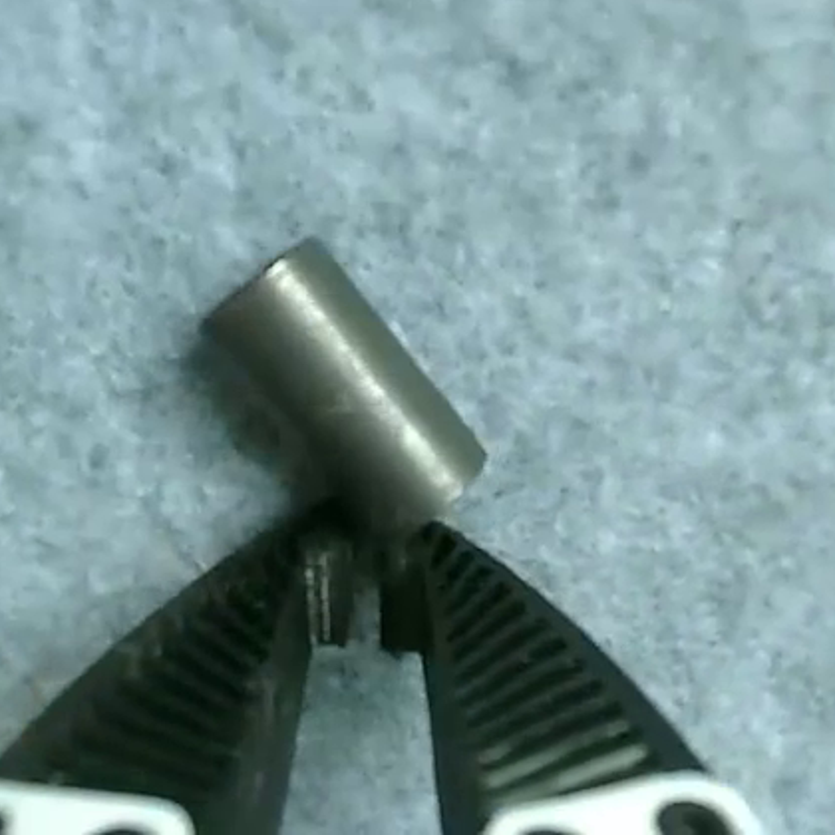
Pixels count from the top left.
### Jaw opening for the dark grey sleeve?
Approximately 15 mm

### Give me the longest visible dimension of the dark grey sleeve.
Approximately 34 mm

